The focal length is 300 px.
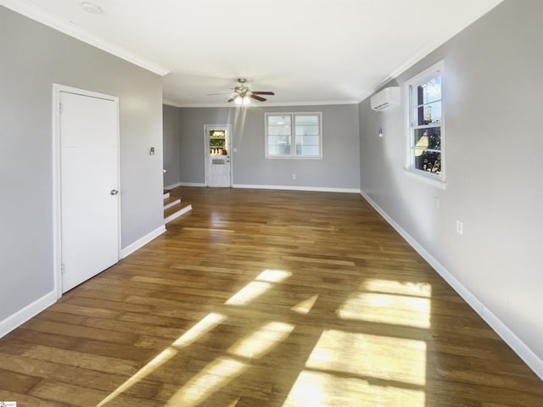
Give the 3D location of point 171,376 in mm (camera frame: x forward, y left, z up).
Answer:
(1895, 626, -1084)

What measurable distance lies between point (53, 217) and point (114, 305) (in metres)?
1.00

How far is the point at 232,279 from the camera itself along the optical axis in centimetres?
328

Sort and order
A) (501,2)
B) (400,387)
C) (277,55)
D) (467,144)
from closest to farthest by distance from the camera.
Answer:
1. (400,387)
2. (501,2)
3. (467,144)
4. (277,55)

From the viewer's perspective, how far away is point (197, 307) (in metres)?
2.71

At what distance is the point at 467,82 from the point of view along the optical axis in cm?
273

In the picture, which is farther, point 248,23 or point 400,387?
point 248,23

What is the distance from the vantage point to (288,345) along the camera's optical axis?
2193 millimetres

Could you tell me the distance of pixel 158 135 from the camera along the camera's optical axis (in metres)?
4.68

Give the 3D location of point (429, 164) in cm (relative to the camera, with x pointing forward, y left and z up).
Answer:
(391, -205, 51)

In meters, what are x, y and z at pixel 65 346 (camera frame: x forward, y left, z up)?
(2.18, 1.49, -1.03)

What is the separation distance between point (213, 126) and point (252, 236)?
567 cm

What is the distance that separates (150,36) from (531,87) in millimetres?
3411

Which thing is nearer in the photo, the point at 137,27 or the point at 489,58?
the point at 489,58

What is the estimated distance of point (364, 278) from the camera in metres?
3.26

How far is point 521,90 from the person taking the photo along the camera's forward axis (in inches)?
80.4

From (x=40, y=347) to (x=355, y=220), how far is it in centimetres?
486

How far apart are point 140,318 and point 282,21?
2.99 meters

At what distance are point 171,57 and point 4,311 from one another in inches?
131

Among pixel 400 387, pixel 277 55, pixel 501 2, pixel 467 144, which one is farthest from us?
pixel 277 55

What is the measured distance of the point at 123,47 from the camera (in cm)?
355

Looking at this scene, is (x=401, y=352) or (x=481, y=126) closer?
(x=401, y=352)

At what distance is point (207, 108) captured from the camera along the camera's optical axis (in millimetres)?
9273
